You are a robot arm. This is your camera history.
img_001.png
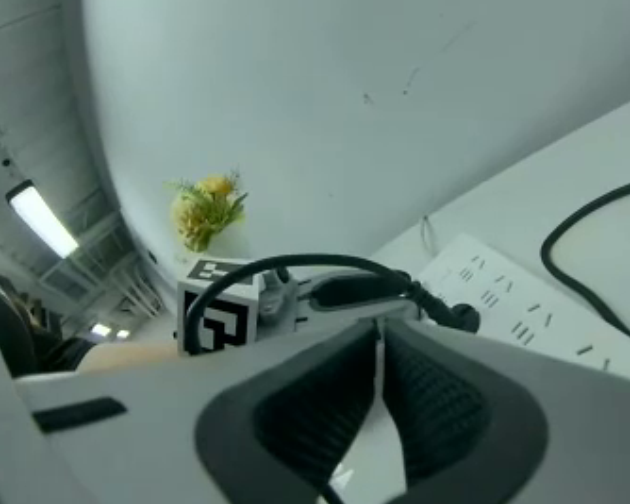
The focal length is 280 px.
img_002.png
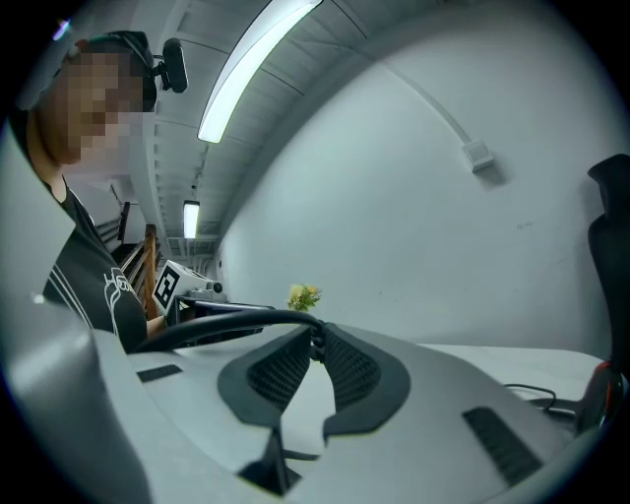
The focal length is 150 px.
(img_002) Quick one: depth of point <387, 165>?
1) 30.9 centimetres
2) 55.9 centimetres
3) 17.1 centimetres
2
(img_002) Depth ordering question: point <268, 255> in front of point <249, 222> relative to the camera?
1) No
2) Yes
2
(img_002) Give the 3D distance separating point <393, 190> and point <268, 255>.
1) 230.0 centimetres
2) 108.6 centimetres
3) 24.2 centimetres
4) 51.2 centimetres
2
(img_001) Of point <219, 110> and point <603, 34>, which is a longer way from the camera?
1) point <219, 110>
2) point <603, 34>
1
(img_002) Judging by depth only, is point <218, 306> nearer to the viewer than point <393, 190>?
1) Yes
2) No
1
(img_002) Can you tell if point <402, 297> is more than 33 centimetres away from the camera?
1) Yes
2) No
1
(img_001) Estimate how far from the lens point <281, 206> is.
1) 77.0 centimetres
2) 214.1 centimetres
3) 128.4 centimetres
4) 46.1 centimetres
1
